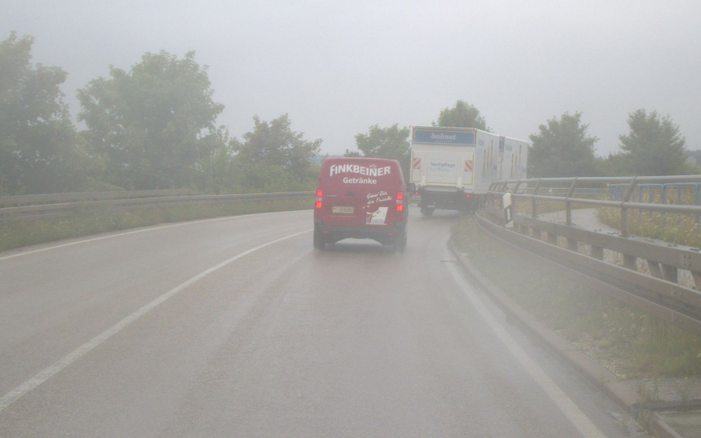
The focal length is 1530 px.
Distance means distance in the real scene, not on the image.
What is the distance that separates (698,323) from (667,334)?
1.17 meters

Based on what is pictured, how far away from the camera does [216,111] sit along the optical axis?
2264 inches

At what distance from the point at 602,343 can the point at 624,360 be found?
4.99ft

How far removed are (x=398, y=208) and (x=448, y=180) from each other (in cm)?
2894

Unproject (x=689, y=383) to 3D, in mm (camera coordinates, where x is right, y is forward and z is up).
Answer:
(2360, 10669, -1135)

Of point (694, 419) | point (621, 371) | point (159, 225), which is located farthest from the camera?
point (159, 225)

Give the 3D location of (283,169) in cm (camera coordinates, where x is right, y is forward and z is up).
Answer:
(-324, 7398, 240)

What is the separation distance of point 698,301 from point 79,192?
33.1 metres

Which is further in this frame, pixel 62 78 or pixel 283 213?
pixel 283 213

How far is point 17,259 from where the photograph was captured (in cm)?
2626

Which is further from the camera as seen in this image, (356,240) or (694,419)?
(356,240)

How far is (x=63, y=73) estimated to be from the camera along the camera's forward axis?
142 ft

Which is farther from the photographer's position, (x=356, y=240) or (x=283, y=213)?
(x=283, y=213)

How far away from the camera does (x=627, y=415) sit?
33.1ft

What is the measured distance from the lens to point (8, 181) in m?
41.3

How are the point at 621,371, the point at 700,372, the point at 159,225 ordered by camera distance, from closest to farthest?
the point at 700,372 < the point at 621,371 < the point at 159,225

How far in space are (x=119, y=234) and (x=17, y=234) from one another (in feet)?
23.9

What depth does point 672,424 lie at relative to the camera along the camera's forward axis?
9087mm

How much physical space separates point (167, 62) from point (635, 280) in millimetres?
45037

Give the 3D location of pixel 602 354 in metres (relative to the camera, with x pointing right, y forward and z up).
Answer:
(2.10, 12.75, -1.12)

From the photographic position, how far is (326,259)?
97.8ft

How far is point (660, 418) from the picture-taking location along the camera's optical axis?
947cm

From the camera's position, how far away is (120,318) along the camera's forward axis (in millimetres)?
16589
